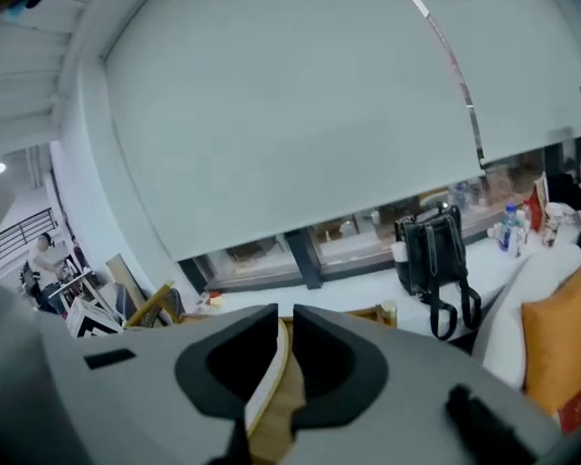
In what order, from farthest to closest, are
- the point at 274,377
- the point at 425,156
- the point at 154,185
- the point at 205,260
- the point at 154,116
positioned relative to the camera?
the point at 205,260
the point at 154,185
the point at 154,116
the point at 425,156
the point at 274,377

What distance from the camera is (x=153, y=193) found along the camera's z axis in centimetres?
81.0

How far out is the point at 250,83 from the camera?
46.6 cm

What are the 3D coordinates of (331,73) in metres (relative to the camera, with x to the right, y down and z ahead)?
(0.142, -0.521, 0.403)

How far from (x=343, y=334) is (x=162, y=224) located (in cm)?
118.0

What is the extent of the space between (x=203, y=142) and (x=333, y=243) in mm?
870

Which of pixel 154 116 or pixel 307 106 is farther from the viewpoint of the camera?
pixel 154 116

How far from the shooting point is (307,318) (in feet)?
0.29

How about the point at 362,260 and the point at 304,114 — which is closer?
the point at 304,114

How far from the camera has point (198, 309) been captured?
1.04 m

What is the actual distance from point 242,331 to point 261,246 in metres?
1.11

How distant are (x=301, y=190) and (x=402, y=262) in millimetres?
483

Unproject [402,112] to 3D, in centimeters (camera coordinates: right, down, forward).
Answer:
(37.3, -38.7, 40.5)

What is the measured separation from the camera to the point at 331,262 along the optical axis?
2.985 ft

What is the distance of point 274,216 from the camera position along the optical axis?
0.68m

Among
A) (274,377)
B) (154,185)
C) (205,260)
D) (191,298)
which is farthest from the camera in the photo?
(205,260)

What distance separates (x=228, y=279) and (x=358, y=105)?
1.30 meters

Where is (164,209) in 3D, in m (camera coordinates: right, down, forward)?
(-0.759, -0.135, 0.834)

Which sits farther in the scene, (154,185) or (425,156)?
(154,185)

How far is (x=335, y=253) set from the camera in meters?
0.96

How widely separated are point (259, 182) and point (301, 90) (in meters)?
0.37

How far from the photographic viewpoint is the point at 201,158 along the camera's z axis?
642 mm

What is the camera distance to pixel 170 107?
0.56m
